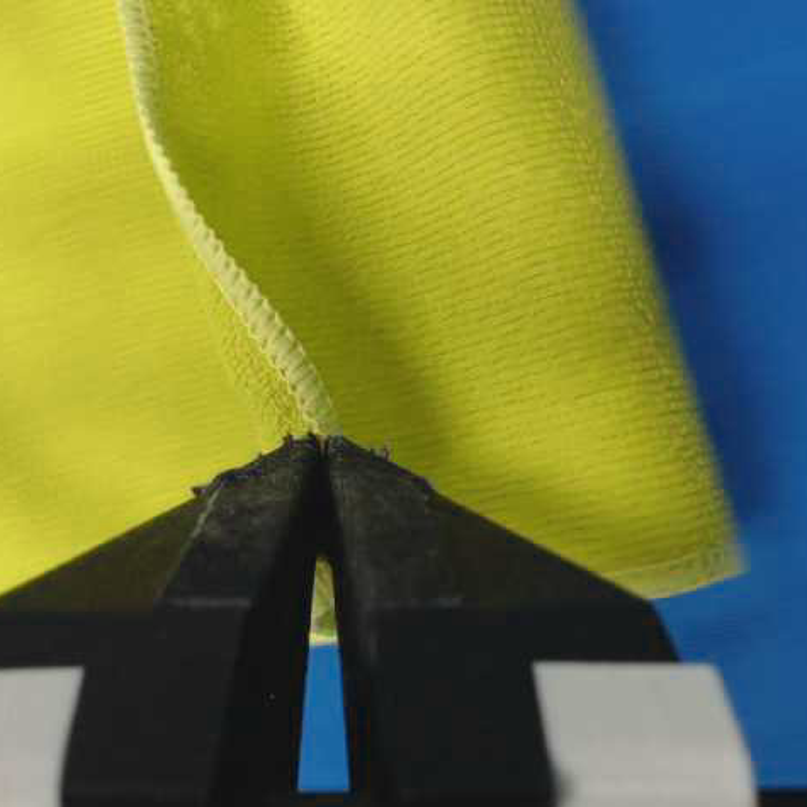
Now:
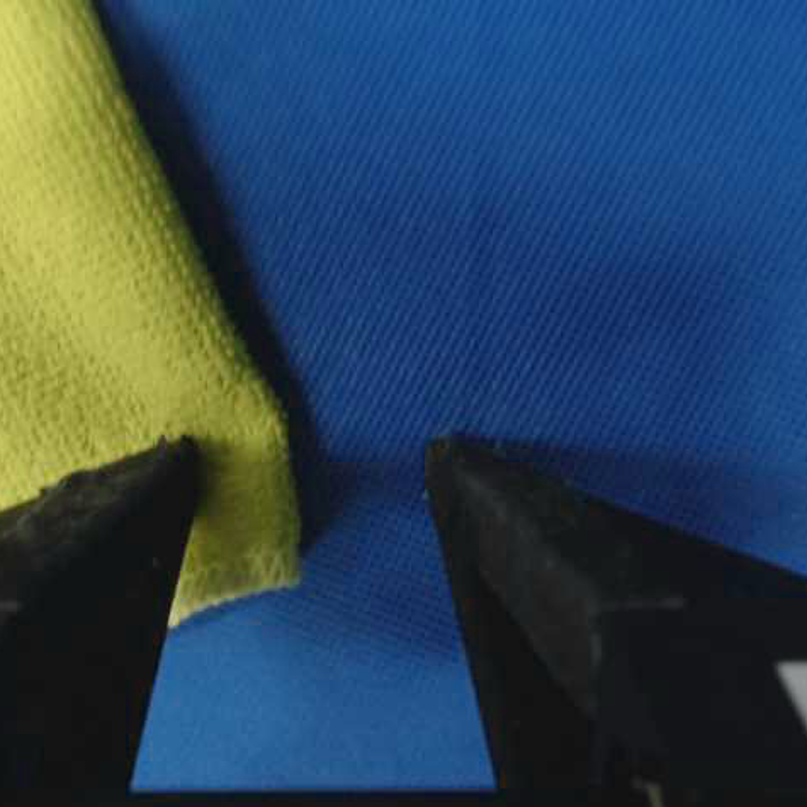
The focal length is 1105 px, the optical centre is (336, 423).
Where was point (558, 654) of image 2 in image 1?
on the gripper
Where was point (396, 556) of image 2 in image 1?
hidden
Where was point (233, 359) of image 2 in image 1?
moved
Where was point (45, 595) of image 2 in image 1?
on the gripper
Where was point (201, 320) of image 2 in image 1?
moved
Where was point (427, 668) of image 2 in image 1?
hidden
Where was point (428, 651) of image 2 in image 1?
hidden
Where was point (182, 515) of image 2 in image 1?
on the gripper
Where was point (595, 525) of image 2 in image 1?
on the gripper
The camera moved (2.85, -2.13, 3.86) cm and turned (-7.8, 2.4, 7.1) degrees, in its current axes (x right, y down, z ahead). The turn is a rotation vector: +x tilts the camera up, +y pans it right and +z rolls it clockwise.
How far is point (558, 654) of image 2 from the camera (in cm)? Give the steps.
Match in image 1: it moves with the camera, so can't triangulate
Depth by eye ≈ 10.5 cm
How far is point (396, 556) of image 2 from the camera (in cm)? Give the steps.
Match in image 1: hidden, so can't triangulate
Depth by eye ≈ 17.0 cm
